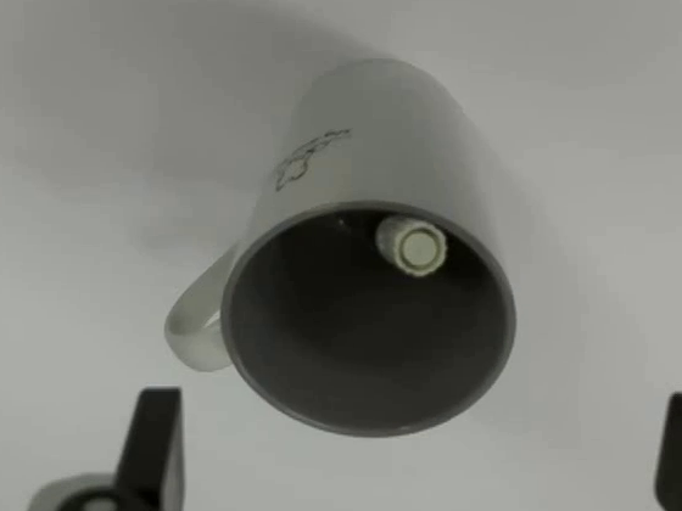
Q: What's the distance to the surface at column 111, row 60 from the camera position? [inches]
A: 14.0in.
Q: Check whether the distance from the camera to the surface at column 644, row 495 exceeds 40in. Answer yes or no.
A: No.
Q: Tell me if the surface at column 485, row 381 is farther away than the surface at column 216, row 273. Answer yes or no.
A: No.
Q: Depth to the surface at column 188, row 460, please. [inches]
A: 18.6in.
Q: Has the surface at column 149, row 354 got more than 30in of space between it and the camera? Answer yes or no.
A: No.
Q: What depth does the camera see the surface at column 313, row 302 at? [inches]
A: 12.5in.
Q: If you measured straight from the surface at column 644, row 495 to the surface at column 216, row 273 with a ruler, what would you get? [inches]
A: 10.9in.
